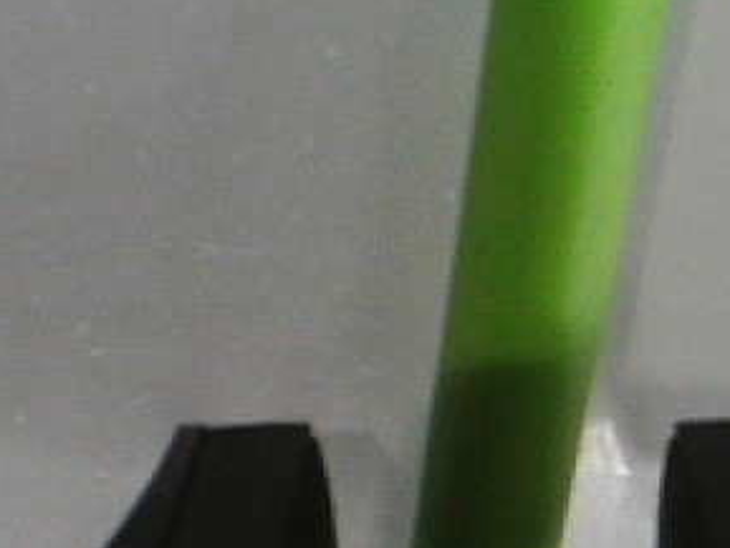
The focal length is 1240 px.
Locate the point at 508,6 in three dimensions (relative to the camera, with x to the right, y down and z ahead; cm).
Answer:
(1.2, -2.2, 10.2)

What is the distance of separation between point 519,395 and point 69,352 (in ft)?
0.160

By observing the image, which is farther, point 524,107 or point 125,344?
point 125,344

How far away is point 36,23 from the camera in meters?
0.121

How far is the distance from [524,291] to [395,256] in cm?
2.1

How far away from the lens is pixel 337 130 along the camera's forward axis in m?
0.122

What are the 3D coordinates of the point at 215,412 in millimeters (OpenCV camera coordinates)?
(-15, 14, 133)

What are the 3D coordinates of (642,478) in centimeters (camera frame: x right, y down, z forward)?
(2.9, 2.2, 13.2)

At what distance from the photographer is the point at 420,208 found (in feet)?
0.407

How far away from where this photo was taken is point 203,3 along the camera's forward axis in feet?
0.390

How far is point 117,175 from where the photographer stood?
125mm

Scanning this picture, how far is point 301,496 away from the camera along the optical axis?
10.5 centimetres

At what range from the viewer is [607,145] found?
0.339 ft

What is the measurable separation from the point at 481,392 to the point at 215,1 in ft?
0.147

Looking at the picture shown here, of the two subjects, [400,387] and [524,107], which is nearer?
[524,107]

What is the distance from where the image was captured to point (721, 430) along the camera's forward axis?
10.9cm

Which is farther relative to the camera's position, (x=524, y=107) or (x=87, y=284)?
(x=87, y=284)

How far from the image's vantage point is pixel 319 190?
124 millimetres

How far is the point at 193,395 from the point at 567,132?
0.170 feet

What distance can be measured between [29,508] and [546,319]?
6.3cm

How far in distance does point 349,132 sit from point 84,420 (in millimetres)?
42
